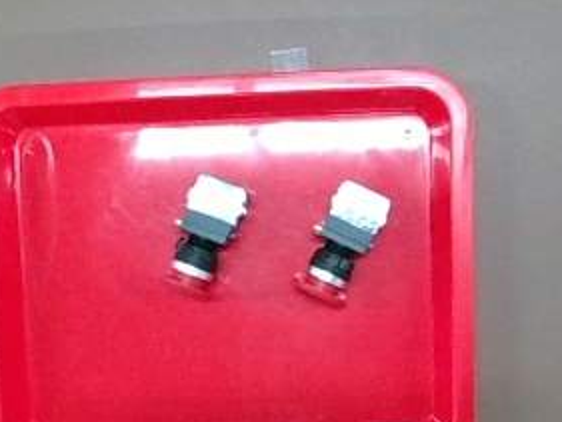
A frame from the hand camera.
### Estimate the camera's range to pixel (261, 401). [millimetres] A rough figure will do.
529

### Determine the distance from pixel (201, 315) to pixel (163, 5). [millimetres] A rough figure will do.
210

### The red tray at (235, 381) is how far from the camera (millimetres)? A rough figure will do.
531

